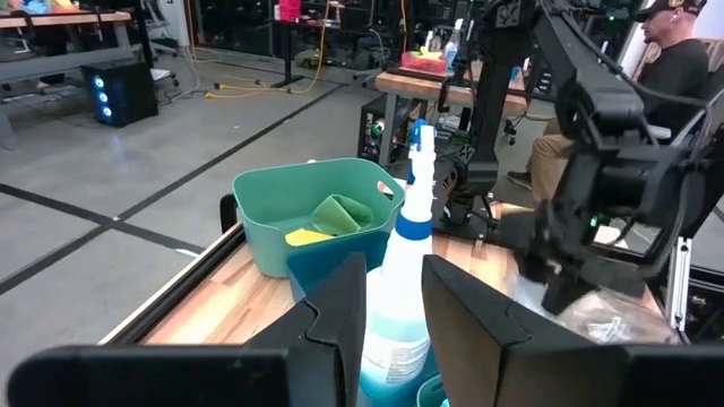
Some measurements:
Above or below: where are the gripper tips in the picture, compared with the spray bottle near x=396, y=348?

above

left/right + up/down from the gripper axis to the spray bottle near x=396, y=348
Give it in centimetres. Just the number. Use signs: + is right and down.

[2.1, 20.0]

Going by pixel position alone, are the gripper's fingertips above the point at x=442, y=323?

yes

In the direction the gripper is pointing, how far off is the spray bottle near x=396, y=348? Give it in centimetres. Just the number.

19.6

